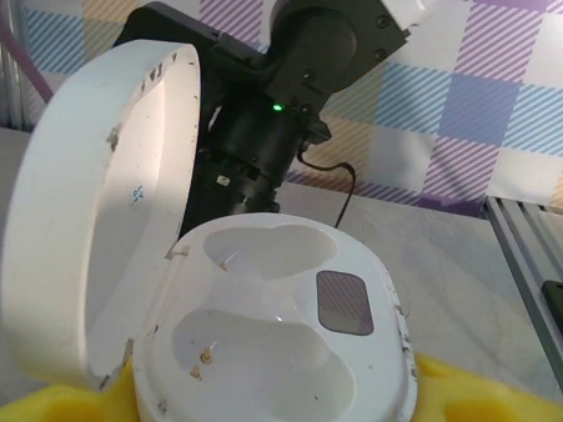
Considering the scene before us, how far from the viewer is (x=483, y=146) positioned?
67.7 cm

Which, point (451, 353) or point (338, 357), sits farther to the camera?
point (451, 353)

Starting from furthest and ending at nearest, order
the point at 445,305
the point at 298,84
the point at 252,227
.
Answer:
the point at 445,305
the point at 298,84
the point at 252,227

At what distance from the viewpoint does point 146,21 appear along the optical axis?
26.6cm

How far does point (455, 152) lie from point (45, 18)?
0.625 meters

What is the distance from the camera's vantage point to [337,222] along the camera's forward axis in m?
0.579

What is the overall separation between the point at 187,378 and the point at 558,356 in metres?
0.445

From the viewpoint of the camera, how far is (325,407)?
0.065 metres

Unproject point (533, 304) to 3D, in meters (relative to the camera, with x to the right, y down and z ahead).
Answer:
(0.247, 0.091, 0.485)

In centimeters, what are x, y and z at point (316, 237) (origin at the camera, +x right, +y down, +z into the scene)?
(0.7, 0.5, 9.7)

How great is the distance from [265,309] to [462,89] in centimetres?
64.7

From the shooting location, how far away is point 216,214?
0.279 metres

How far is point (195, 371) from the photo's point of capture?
6.8 cm

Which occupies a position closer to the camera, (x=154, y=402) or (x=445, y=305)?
(x=154, y=402)

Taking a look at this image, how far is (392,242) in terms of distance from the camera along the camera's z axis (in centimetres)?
55.5

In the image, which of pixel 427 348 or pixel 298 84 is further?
pixel 427 348

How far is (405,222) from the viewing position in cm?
60.4

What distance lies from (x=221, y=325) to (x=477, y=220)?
616 millimetres

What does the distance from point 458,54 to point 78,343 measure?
66.1 cm

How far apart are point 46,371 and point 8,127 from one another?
812 mm

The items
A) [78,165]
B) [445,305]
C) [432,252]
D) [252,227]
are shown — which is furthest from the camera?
[432,252]

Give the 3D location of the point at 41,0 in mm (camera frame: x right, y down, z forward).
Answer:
(-349, -306, 690)

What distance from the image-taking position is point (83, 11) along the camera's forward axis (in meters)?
0.689
